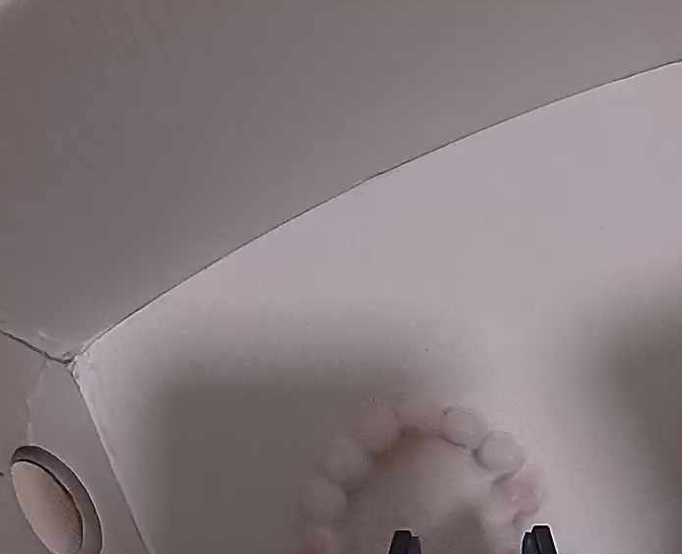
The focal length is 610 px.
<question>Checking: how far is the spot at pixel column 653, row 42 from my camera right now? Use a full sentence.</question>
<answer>The spot at pixel column 653, row 42 appears at a camera distance of 19.3 cm.</answer>
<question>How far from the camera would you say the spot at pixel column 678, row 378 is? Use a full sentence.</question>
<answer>The spot at pixel column 678, row 378 lies at roughly 16.0 cm from the camera.</answer>
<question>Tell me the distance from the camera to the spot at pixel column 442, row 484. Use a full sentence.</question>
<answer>The depth of the spot at pixel column 442, row 484 is 15.6 cm.</answer>
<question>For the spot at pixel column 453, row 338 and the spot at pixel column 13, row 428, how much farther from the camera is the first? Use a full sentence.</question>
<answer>Behind the spot at pixel column 13, row 428, at a greater camera distance, sits the spot at pixel column 453, row 338, by 2.9 cm.</answer>
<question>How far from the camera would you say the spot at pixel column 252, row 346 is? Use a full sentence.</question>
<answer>The range from the camera to the spot at pixel column 252, row 346 is 18.1 cm.</answer>
